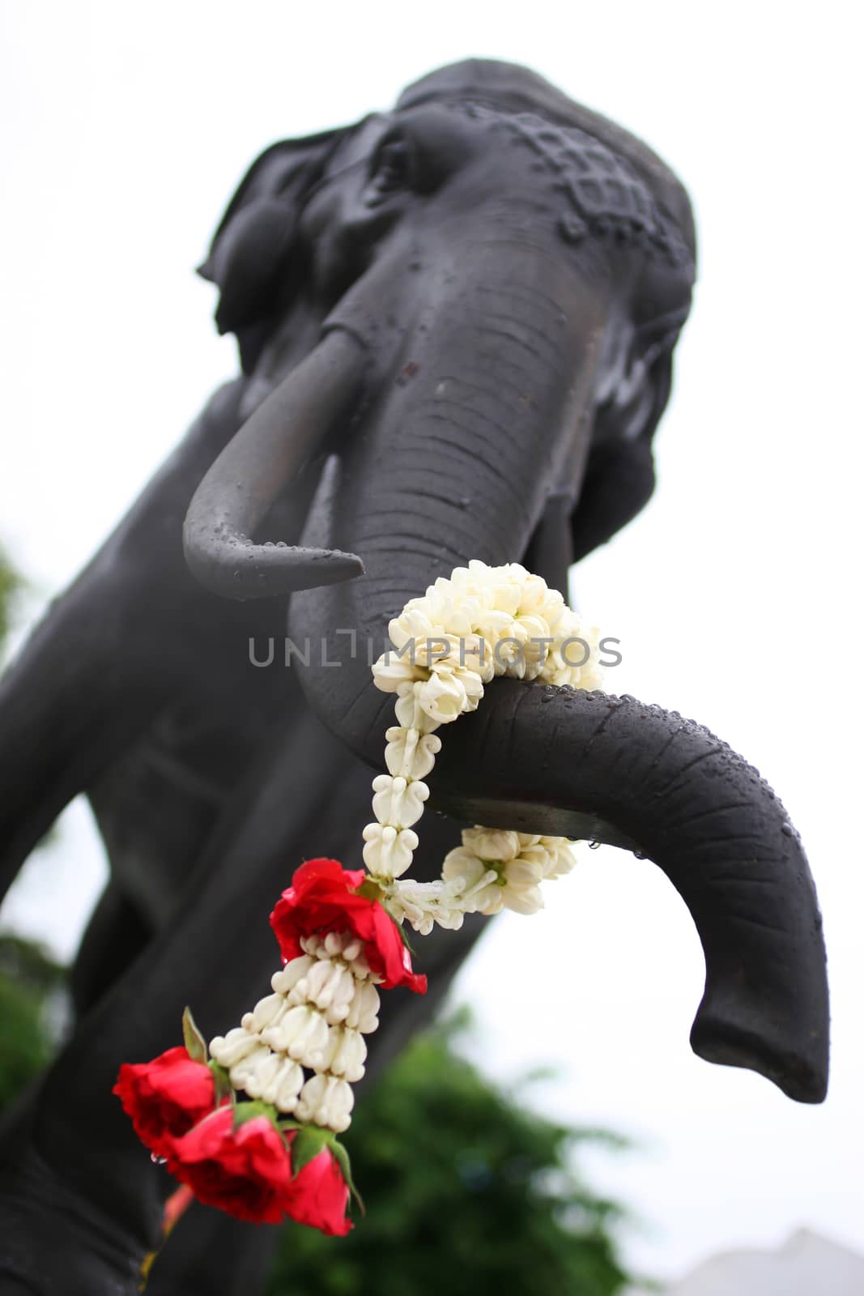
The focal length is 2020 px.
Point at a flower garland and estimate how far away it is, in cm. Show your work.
Pixel: (358, 919)
Edges: (213, 1204), (539, 577)
Size in the image = √((539 − 213)² + (1204 − 577)²) = 707 px
True size ≈ 28.0 cm
Depth = focal length × true size / size in the image = 2020 × 28.0 / 707 = 80.0 cm
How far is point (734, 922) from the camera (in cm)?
75.3
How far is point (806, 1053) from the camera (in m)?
0.737
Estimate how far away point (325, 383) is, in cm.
102.0
